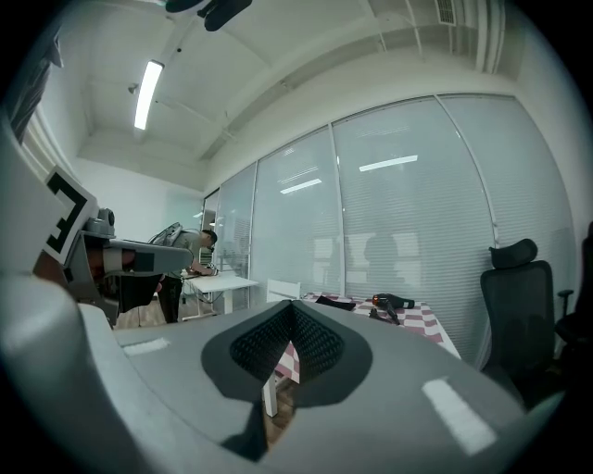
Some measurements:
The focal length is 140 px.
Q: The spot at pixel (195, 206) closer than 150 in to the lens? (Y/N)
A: Y.
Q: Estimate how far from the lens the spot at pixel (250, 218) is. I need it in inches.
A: 67.1 in.
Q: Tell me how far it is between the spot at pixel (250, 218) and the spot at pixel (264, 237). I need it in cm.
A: 36.8 cm.
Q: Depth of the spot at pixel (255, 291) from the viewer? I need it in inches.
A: 59.3 in.
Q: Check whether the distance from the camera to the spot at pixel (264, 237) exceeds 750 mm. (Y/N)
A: Y.
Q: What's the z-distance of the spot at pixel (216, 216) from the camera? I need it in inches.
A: 92.9 in.
